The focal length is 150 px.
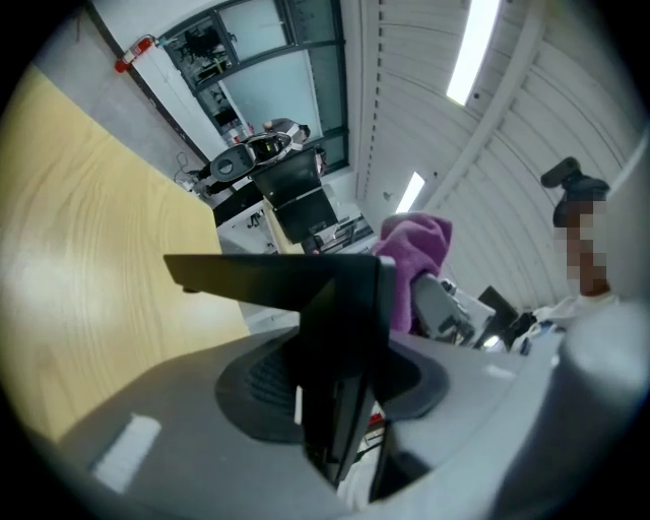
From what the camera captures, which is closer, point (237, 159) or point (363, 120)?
point (237, 159)

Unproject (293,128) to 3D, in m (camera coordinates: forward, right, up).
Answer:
(1.291, -0.345, 1.310)

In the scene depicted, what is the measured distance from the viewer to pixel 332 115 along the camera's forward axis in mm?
2146

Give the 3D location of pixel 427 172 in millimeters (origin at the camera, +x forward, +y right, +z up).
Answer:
(1708, 1364, 1133)

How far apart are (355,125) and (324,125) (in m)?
0.57

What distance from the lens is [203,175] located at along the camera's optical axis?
50.15 inches

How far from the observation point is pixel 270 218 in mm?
1163

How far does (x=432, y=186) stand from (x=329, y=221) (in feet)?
5.40

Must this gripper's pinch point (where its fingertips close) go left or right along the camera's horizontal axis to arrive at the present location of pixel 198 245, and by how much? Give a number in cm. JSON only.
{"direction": "left", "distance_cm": 27.9}

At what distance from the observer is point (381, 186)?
297.4cm

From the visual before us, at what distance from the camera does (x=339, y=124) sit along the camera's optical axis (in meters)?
2.36

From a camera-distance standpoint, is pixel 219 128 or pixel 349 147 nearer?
pixel 219 128

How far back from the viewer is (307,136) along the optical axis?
1.50 metres

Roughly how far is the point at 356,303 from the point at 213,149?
8.674 feet

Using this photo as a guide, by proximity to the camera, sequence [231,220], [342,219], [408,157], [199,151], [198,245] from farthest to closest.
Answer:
[342,219] → [408,157] → [199,151] → [231,220] → [198,245]

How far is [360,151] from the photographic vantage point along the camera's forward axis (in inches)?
105.94

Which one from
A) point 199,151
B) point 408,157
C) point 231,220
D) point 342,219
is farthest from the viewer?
point 342,219

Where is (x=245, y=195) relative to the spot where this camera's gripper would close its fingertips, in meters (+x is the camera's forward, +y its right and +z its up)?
(1.168, -0.765, 0.614)

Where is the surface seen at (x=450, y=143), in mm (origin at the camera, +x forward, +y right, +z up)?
(1160, 1342, 1214)

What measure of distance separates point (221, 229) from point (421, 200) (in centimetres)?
265.3

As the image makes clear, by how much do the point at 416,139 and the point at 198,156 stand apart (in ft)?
9.56

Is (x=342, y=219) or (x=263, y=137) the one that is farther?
(x=342, y=219)

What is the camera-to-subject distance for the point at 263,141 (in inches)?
48.92

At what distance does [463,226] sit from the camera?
1.55m

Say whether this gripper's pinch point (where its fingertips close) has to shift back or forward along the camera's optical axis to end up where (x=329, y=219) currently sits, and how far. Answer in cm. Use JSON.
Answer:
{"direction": "forward", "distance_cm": 114.7}

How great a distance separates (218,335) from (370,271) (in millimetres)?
292

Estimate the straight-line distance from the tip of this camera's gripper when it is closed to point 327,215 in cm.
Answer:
120.1
